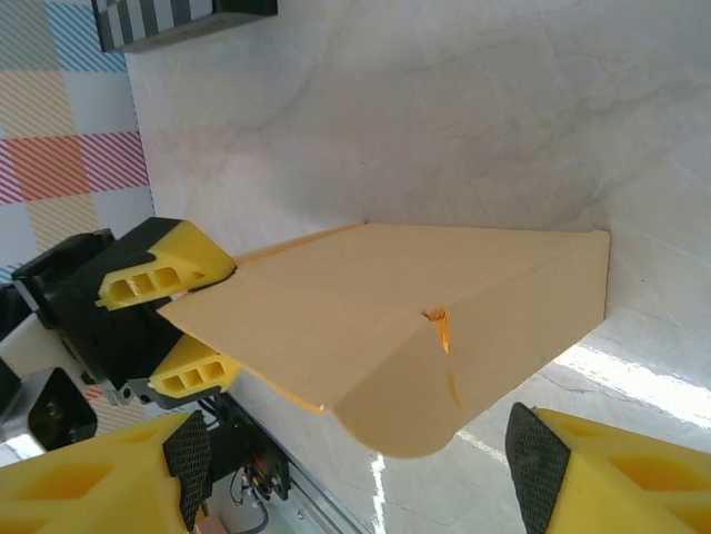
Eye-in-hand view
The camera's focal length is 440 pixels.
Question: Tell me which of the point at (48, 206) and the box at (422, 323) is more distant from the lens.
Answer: The point at (48, 206) sits farther back.

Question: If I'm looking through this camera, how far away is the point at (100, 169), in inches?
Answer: That's 26.8 in.

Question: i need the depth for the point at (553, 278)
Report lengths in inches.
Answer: Maybe 6.0 in.

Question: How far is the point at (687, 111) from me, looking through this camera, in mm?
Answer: Somewhere near 147 mm.

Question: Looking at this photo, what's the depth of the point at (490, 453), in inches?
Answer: The point at (490, 453) sits about 10.1 in away.

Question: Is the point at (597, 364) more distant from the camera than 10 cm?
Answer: yep

